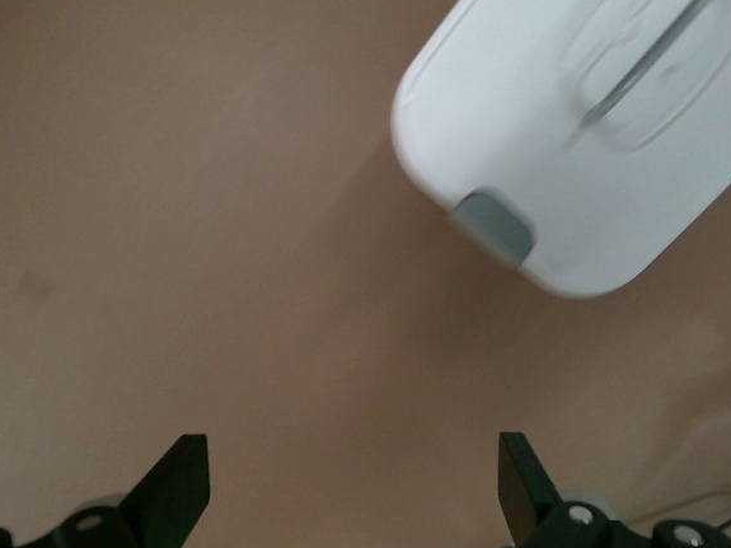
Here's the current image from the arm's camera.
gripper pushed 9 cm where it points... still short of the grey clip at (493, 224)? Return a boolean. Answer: true
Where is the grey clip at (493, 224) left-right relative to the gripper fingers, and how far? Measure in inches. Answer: right 3.4 in
